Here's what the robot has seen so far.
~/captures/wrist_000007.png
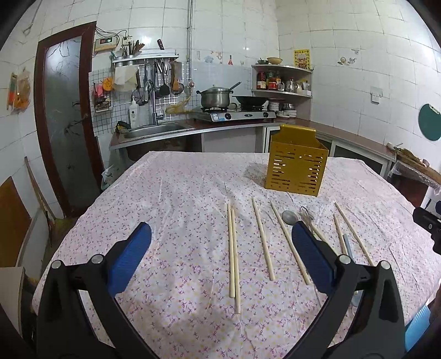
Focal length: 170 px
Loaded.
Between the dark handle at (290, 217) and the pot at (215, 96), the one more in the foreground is the dark handle.
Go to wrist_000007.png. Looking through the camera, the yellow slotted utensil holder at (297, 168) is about 39.9 cm away.
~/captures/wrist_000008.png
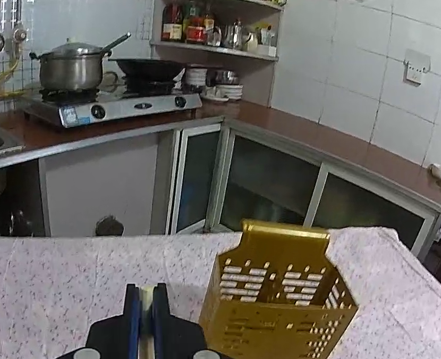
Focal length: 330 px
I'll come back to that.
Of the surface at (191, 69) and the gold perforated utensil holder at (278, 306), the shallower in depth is the gold perforated utensil holder at (278, 306).
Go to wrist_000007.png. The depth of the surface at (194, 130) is 108.6 cm.
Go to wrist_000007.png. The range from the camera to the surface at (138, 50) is 104.5 cm.
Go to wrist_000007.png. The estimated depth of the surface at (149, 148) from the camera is 105.0 cm.
